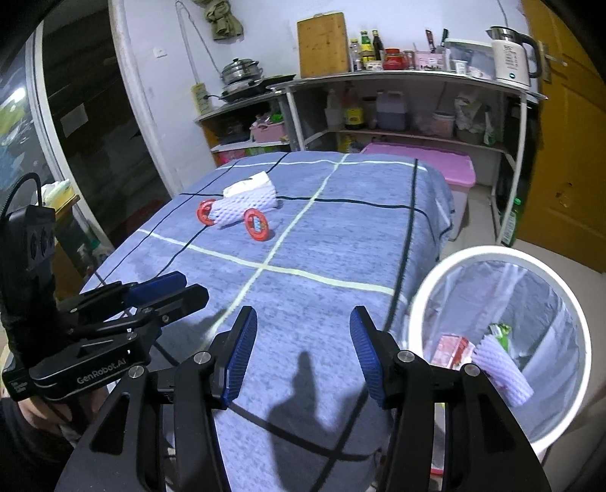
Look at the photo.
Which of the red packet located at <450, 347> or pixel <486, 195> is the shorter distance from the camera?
the red packet located at <450, 347>
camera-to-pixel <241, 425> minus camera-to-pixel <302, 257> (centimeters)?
roughly -13.1 centimetres
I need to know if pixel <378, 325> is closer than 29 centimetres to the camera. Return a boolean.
true
